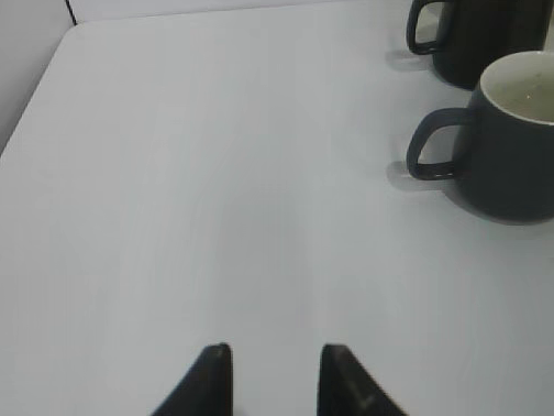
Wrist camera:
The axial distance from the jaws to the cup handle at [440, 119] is 25.5 cm.
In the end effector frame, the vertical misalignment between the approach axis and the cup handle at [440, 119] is 1.9 cm up.
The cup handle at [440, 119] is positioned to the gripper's right.
